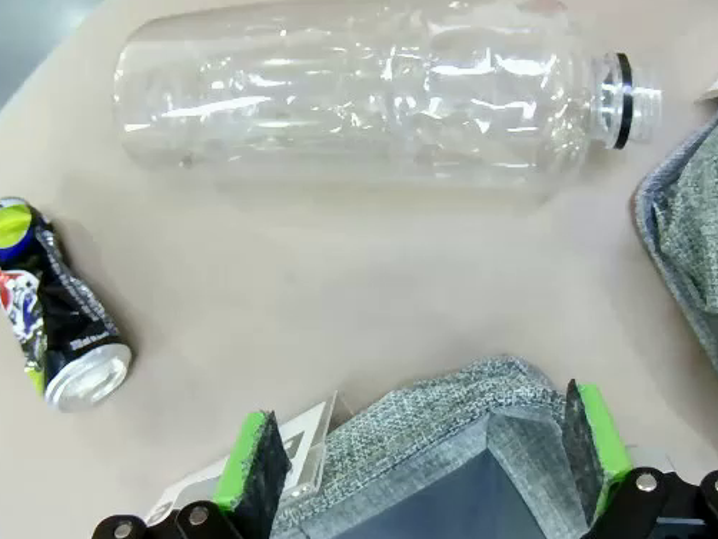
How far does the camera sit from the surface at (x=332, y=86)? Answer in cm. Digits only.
18.9
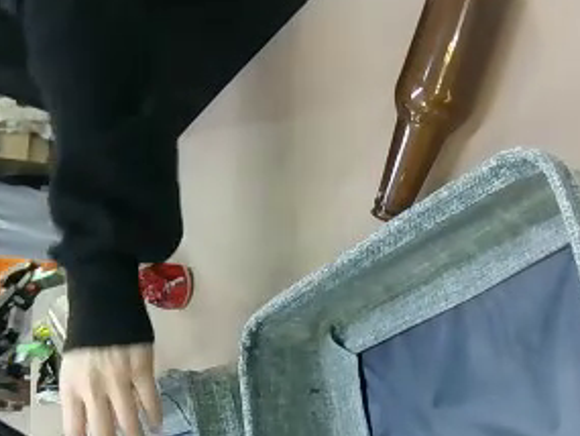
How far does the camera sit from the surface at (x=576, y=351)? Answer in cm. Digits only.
40.3
